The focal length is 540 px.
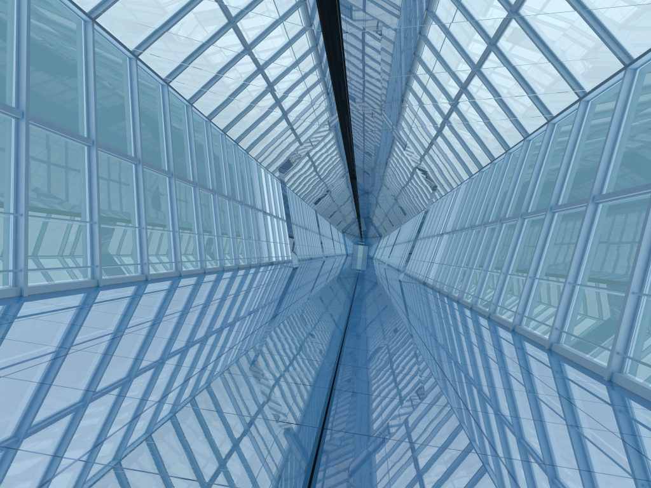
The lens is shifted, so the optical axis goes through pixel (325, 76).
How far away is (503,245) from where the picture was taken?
24.4 meters

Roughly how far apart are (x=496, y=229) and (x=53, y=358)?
1207cm

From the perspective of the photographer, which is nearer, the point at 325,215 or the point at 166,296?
the point at 166,296

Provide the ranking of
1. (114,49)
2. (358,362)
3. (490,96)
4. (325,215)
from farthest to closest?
1. (325,215)
2. (114,49)
3. (490,96)
4. (358,362)

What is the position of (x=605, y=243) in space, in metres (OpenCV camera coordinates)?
(13.87, 8.29, 26.66)

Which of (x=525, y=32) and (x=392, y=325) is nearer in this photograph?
(x=525, y=32)

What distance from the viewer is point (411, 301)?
13227 mm

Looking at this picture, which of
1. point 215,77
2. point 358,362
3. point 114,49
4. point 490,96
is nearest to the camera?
point 358,362

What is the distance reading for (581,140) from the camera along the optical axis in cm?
3050

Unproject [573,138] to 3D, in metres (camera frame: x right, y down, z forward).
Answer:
(4.90, 1.24, 10.65)

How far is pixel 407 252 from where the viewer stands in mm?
40387

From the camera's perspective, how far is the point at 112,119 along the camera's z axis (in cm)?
3547

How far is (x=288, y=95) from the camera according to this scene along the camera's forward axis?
10617 millimetres

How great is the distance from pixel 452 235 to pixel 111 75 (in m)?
27.2

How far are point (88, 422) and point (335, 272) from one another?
74.6 ft

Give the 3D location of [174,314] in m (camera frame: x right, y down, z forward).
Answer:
(-1.87, 2.94, 6.66)

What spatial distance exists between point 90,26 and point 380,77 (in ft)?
17.9

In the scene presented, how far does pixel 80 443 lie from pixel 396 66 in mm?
6255

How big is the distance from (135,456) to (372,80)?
6.61 metres

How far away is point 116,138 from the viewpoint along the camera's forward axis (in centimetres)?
3423

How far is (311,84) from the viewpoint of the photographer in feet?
30.4

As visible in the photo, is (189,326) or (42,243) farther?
(42,243)

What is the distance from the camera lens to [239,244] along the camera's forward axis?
104 feet
